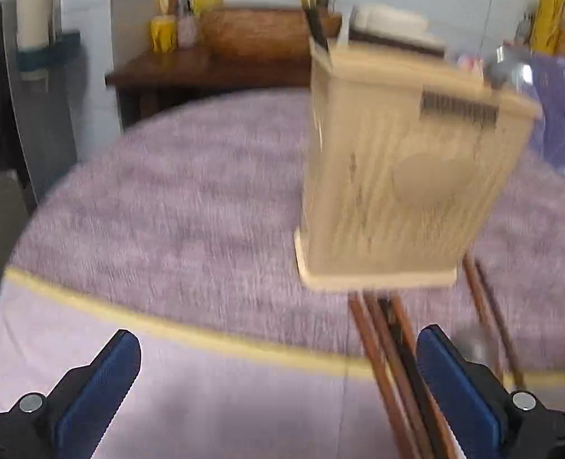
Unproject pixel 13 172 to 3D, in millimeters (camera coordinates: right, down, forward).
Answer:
(-643, -139, 627)

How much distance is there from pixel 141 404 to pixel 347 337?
135mm

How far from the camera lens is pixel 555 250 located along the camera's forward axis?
0.989 feet

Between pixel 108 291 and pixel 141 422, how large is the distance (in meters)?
0.10

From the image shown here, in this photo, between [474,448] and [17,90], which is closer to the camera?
[474,448]

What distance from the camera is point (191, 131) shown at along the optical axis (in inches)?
16.97

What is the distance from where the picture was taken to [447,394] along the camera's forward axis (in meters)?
0.08

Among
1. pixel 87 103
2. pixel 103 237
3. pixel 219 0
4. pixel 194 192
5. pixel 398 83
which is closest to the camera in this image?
pixel 398 83

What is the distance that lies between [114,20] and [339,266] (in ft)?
2.81

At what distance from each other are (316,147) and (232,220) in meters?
0.13

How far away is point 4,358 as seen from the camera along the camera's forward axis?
0.536 feet

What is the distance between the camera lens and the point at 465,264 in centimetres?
27.4

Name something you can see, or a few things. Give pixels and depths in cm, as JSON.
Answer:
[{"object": "steel ladle", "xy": [508, 72], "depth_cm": 18.5}, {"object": "round purple-clothed table", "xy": [188, 215], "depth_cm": 29.6}, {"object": "cream utensil holder", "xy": [412, 170], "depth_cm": 18.2}]

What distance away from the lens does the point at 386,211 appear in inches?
8.00

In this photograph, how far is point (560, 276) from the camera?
270 mm

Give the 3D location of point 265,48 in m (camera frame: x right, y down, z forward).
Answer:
(-0.039, -0.421, 0.720)

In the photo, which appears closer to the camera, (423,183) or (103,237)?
(423,183)

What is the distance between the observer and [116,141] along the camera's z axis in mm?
400
